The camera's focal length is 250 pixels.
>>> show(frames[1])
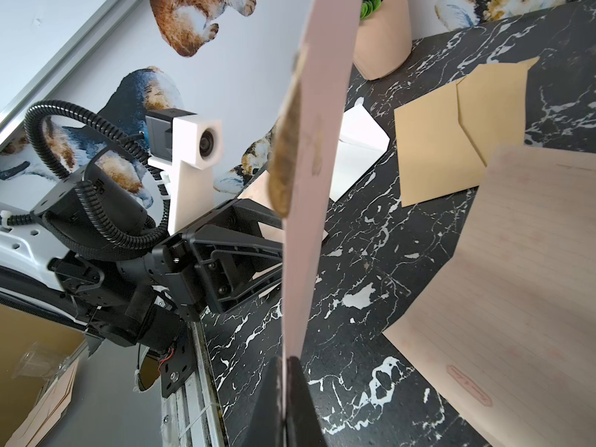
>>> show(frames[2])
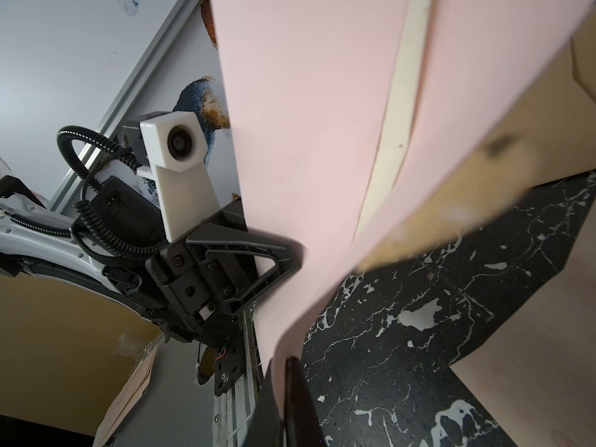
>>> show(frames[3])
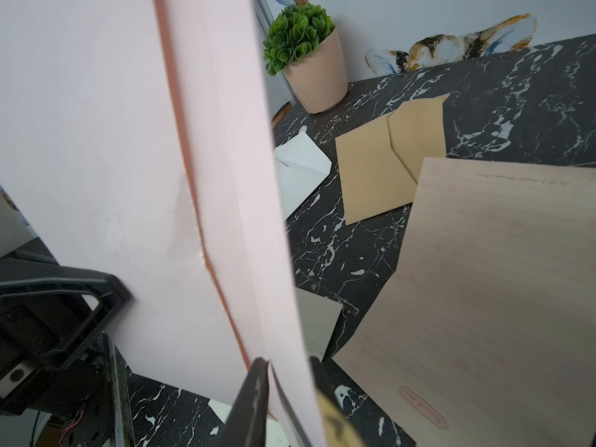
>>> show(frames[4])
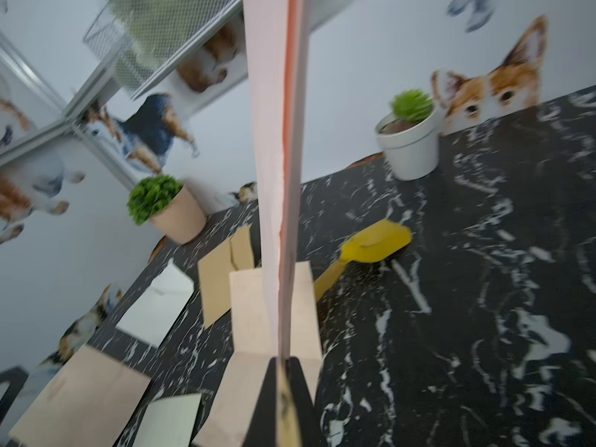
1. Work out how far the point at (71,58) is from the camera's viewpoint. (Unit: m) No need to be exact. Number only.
0.61
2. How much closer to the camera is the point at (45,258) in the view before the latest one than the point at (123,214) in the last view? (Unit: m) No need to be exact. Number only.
0.66
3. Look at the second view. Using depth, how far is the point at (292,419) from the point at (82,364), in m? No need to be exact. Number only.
1.15
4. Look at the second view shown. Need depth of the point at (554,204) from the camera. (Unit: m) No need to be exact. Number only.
0.21
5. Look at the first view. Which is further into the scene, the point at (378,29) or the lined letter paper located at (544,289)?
point at (378,29)
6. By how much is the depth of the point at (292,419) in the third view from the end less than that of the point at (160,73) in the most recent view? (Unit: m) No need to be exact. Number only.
0.40
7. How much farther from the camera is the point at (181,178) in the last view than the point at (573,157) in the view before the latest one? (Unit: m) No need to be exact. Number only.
0.53
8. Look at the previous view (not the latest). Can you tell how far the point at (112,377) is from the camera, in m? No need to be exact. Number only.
0.35
